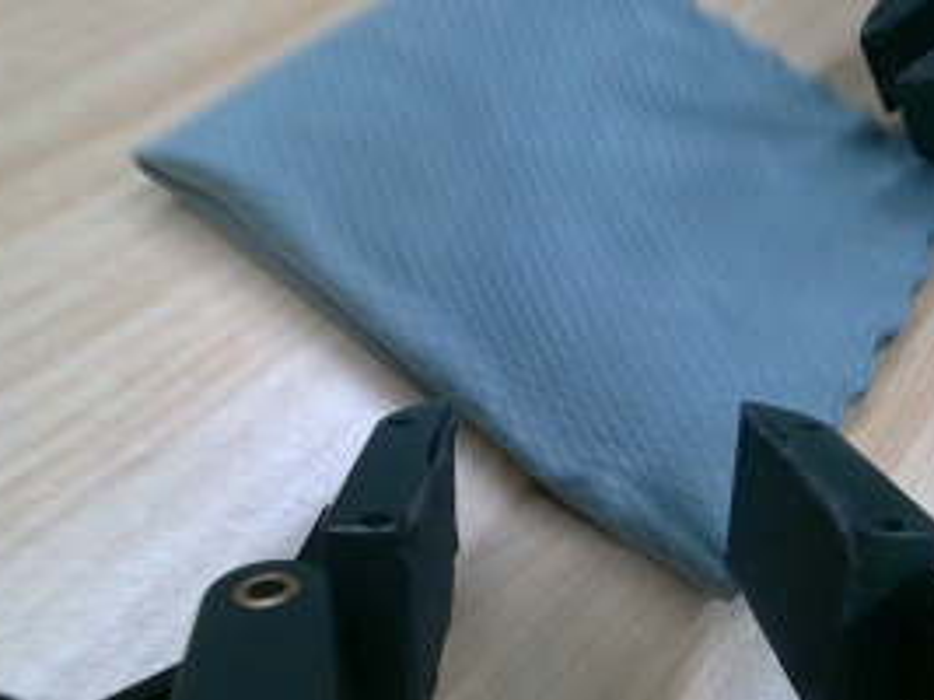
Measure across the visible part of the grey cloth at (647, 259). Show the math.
Physical size ~ 12.9 cm
Edges: (320, 47), (854, 394)
Size in the image = sqrt((854 - 320)**2 + (394 - 47)**2) = 637 px
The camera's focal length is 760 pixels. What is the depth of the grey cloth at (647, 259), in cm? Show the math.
Distance = focal length * physical size / size in the image = 760 * 12.9 / 637 = 15.4 cm
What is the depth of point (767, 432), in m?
0.086
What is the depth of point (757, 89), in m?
0.170
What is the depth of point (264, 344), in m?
0.132
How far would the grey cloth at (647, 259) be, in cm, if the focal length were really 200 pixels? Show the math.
Distance = focal length * physical size / size in the image = 200 * 12.9 / 637 = 4.1 cm
